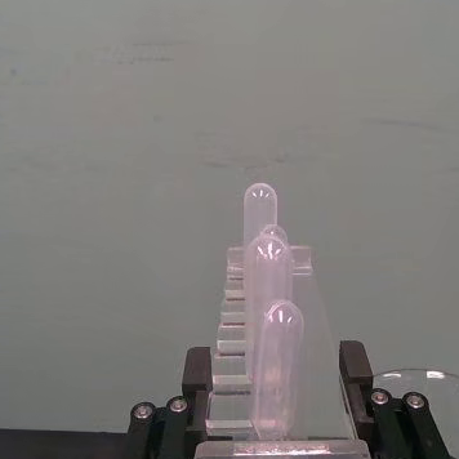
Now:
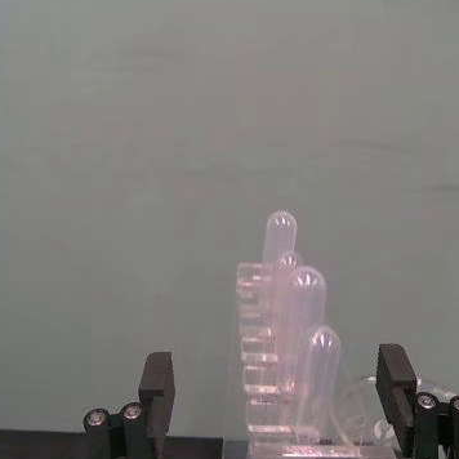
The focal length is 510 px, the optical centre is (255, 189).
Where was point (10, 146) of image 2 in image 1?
[32, 146]
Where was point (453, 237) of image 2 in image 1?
out of view
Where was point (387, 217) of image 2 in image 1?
[421, 199]
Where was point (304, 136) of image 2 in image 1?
[328, 118]
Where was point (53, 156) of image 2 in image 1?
[74, 154]
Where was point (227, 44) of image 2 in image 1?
[241, 27]
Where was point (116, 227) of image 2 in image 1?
[141, 222]
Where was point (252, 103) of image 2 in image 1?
[270, 87]
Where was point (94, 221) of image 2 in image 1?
[118, 217]
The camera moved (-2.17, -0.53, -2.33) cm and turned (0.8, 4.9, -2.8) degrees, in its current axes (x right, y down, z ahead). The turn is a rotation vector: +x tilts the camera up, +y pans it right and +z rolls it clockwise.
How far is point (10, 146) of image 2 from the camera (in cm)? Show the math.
Match in image 1: (32, 146)
Lens distortion: small
Without the rotation = (32, 146) rotated by (-0.8, -4.9, 2.8) degrees = (-19, 139)
Parallax in x = -19 - 10 = -29 px
Pixels from centre = -19 - 255 = -274 px
Depth = (focal length * move right - pixels from centre * move ahead) / parallax = (510 * (-2.17) - (-274) * (-2.33)) / (-29) = (-1106.7 - 638.42) / (-29) = -1745.12 / (-29) = 60.2 cm
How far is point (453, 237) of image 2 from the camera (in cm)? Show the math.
Match in image 1: out of view, so can't triangulate
Estimated depth: about 64.2 cm
